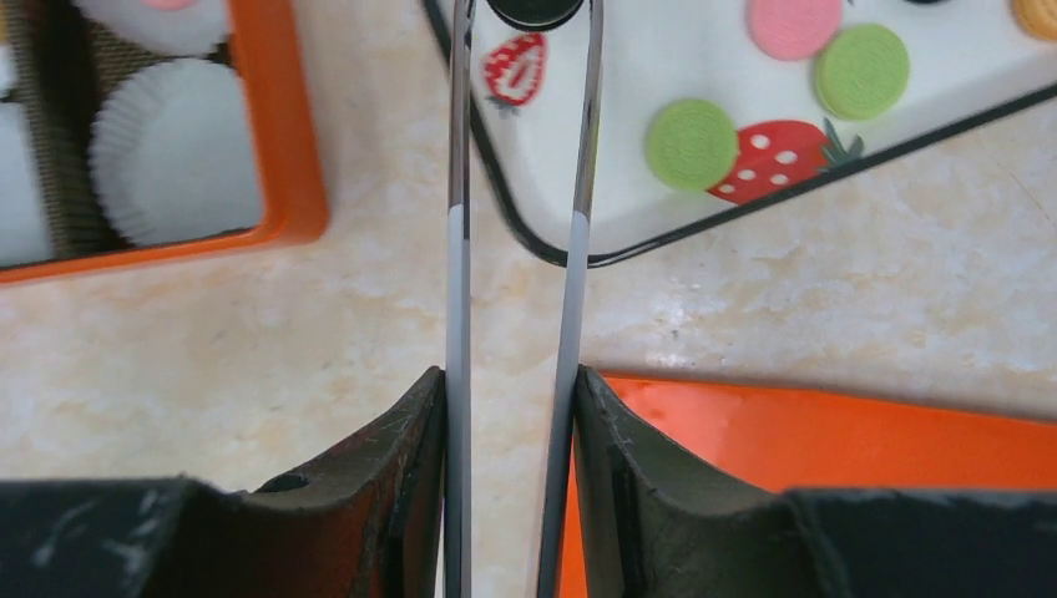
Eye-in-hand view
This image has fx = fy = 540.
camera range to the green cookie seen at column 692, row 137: 26.6 centimetres
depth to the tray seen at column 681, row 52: 26.9 centimetres
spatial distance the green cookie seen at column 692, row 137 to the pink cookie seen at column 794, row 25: 7.5 centimetres
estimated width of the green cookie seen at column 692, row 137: 4.5 centimetres
